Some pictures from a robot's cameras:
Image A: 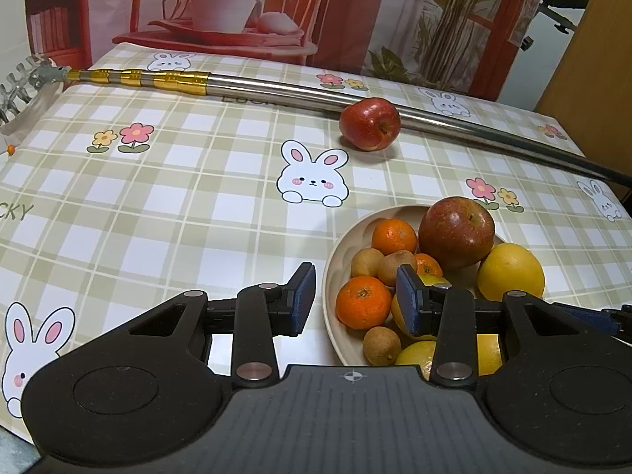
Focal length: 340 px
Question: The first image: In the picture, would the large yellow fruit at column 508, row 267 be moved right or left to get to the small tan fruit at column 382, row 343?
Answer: Left.

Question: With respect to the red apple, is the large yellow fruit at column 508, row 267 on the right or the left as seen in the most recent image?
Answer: Right.

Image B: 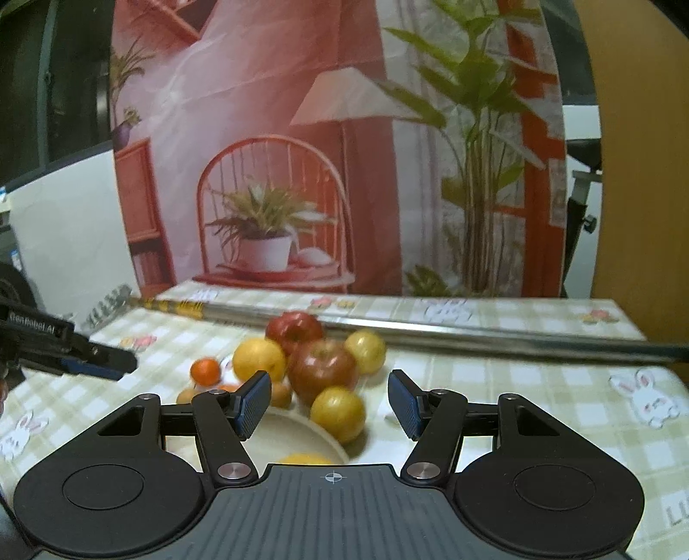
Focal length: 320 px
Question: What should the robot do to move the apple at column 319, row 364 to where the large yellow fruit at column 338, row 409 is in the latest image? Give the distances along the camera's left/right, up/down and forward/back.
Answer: Right by 16 millimeters, then down by 29 millimeters, then back by 38 millimeters.

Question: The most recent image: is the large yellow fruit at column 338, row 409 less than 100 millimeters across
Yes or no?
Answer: Yes.

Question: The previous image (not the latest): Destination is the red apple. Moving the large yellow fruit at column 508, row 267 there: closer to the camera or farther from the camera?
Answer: Farther.

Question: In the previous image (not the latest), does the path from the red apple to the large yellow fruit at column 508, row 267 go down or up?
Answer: Down.

